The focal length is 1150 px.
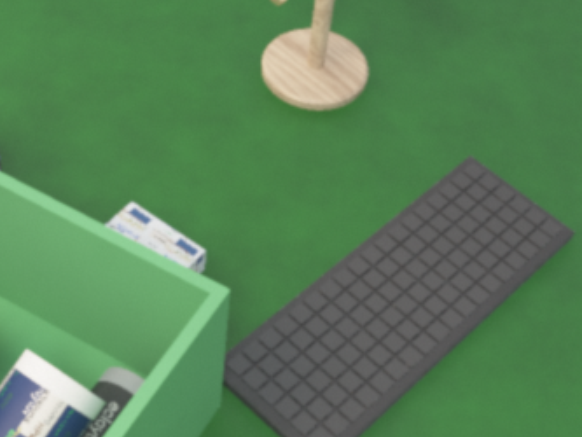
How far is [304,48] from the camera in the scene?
1.22 meters

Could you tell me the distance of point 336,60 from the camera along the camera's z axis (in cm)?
121.4

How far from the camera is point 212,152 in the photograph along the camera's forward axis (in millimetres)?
1137

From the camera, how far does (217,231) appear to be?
1077 millimetres

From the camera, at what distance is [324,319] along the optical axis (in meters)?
1.01

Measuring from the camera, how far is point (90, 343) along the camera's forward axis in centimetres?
98.3

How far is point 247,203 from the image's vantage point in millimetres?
1101

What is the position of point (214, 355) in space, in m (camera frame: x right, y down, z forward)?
(-0.058, 0.104, 0.874)

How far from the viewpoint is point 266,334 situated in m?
0.99

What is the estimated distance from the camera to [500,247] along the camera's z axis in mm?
1075
